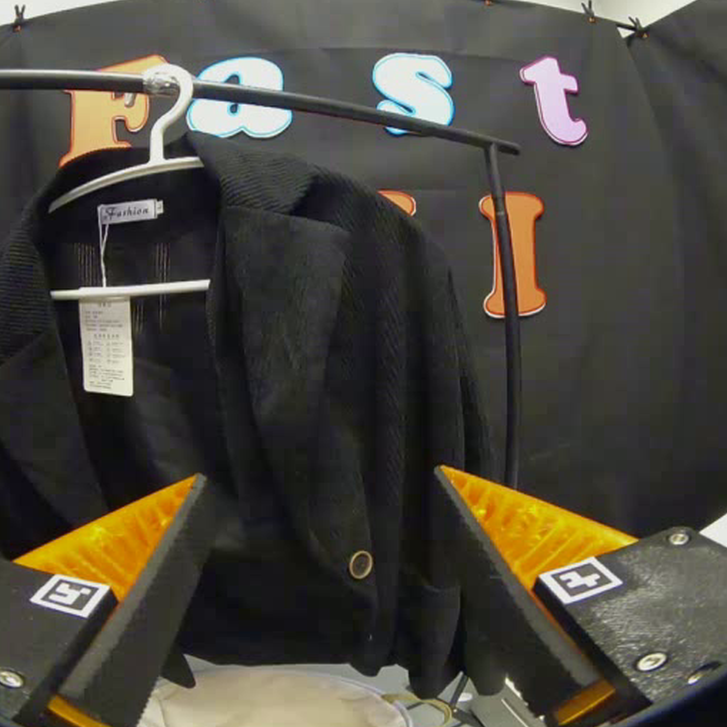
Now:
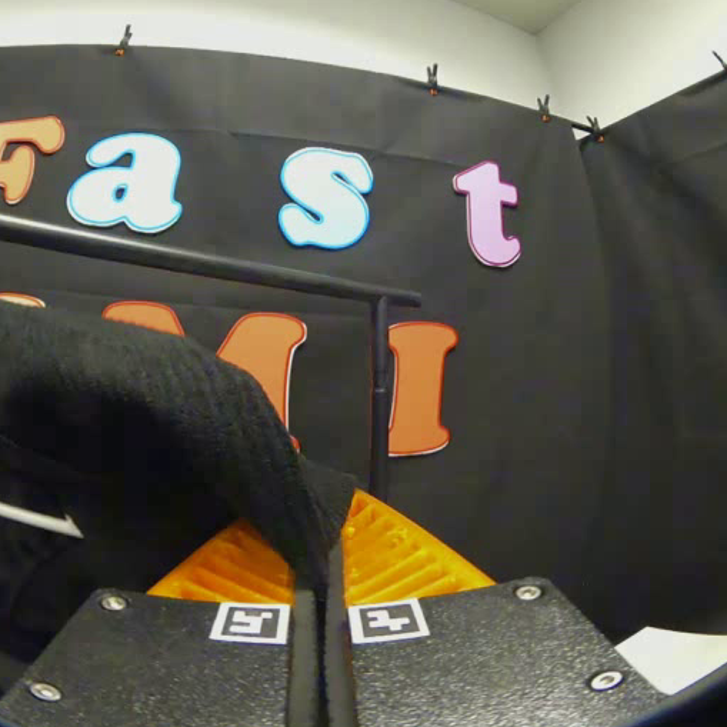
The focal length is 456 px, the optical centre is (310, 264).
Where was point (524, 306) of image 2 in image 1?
[597, 179]
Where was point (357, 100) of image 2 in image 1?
[424, 13]
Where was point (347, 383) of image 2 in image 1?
[458, 248]
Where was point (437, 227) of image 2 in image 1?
[513, 113]
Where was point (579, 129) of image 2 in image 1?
[623, 28]
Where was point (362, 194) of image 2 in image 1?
[444, 89]
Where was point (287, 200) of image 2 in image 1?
[382, 98]
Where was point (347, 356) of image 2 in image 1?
[453, 223]
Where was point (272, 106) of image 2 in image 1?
[351, 24]
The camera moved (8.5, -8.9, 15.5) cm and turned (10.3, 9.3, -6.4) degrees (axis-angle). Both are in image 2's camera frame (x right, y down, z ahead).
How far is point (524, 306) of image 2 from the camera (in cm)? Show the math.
In image 1: (597, 179)
Lens distortion: too large to triangulate
Estimated depth ≈ 95.4 cm
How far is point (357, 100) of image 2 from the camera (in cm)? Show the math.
In image 1: (424, 13)
Lens distortion: too large to triangulate
Estimated depth ≈ 104.8 cm
